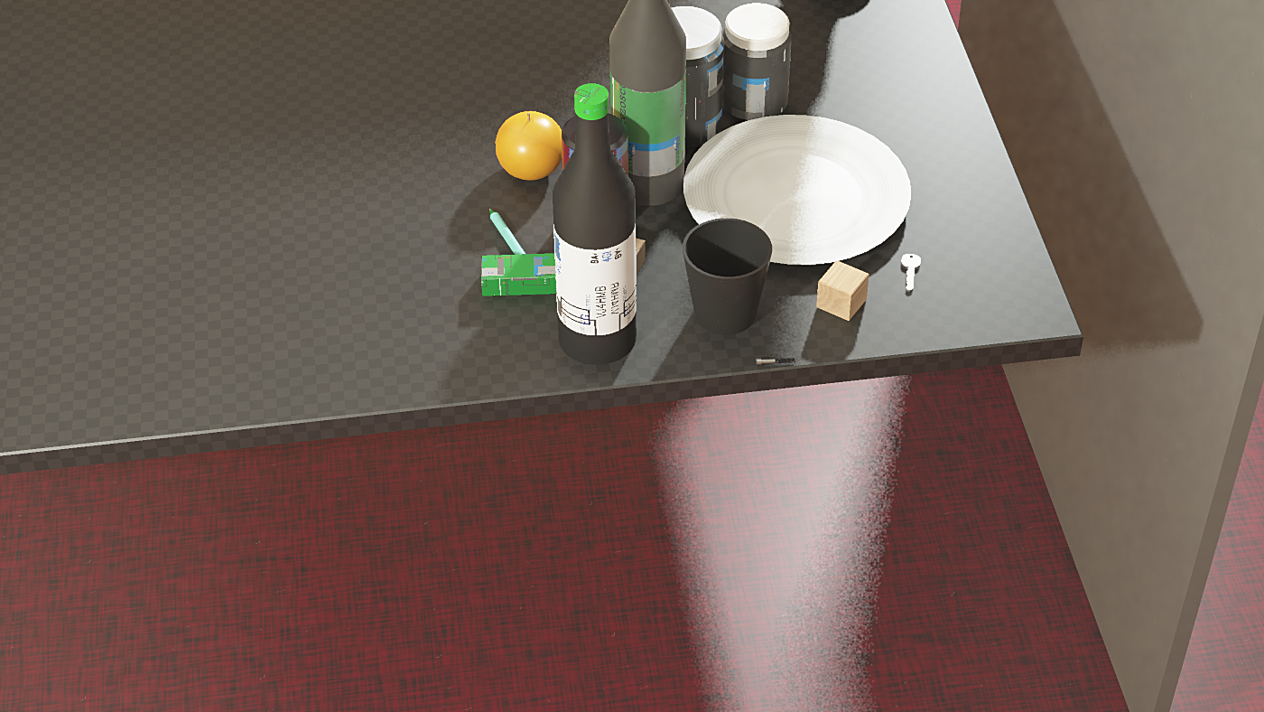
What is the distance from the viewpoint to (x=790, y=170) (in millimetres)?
2316

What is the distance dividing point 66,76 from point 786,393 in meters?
1.127

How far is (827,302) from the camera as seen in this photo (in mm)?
2162

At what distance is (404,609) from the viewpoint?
283.0 cm

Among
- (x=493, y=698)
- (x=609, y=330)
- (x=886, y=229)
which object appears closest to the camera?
(x=609, y=330)

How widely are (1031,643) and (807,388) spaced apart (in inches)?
20.31

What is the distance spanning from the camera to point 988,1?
2998mm

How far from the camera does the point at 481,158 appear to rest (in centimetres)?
233.9

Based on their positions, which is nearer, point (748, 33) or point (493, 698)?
point (748, 33)

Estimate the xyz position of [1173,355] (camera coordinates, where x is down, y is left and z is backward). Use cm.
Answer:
(-0.1, -59.4, -241.7)

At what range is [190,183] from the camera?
2.313 metres

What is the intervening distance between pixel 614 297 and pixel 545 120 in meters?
0.297

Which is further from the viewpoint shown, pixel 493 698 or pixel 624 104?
pixel 493 698

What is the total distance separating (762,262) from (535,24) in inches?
20.55

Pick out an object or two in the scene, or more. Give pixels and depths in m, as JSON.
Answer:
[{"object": "bottle", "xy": [595, 241], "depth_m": 2.009}, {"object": "key", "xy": [910, 265], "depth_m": 2.213}]

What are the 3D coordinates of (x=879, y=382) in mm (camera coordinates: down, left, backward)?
(38, -350, -3107)

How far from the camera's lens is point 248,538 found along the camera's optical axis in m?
2.914

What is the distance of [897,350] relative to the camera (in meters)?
2.134
